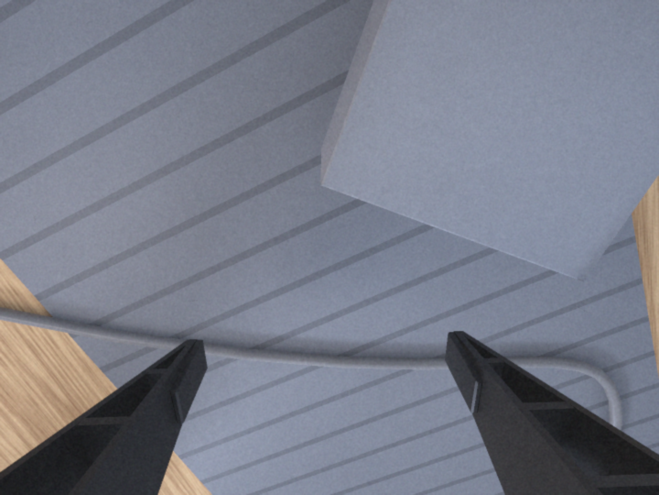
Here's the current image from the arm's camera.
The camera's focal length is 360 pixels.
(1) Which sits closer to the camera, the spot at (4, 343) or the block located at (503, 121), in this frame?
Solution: block located at (503, 121)
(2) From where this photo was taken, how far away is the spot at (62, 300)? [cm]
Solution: 14.7
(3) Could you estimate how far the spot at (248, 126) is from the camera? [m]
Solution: 0.124
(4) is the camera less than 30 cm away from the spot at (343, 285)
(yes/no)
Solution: Yes
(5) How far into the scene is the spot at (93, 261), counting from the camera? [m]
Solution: 0.141
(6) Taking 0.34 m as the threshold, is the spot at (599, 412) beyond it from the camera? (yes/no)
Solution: No
